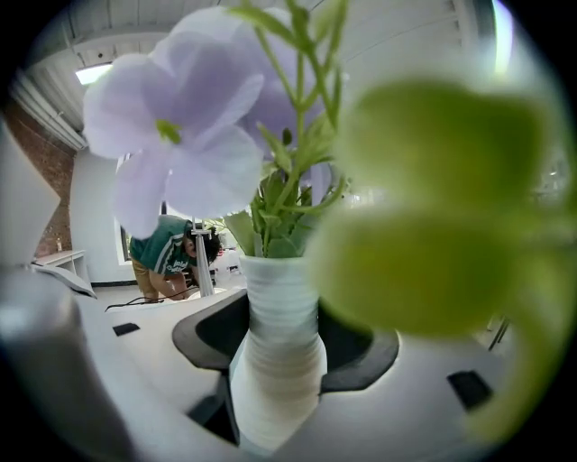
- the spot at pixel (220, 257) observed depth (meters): 2.23
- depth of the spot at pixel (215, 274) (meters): 2.14
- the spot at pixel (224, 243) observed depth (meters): 2.82
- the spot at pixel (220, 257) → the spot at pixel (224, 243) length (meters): 0.65
